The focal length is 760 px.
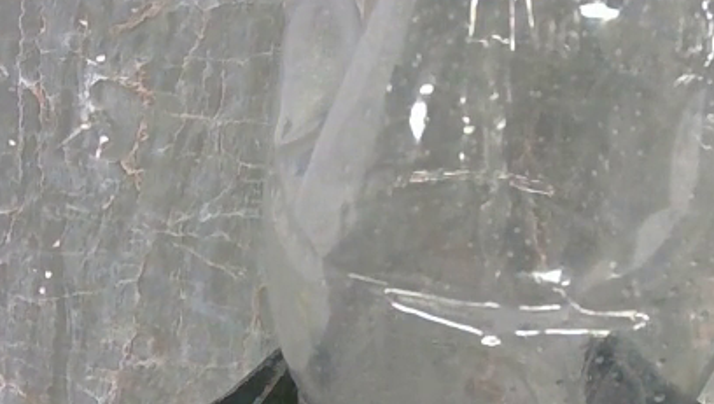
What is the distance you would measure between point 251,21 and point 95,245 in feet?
0.357

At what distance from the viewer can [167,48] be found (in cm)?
30.6

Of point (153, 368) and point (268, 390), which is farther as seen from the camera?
point (153, 368)

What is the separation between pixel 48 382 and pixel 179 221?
3.59 inches

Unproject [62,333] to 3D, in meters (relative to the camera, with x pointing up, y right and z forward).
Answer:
(-0.054, -0.118, 0.324)

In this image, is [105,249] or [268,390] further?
[105,249]

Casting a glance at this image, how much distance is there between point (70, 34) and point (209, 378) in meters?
0.146

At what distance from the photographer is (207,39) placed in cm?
30.0

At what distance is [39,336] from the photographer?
32.8 cm

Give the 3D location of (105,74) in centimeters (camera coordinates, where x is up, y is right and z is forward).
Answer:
(4.9, -9.6, 31.5)

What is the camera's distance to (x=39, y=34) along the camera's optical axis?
1.070ft

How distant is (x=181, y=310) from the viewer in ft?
0.999

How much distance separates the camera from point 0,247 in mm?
334

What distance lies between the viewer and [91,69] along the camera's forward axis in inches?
12.50

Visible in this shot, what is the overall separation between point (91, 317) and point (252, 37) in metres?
0.129

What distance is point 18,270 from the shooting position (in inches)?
13.02
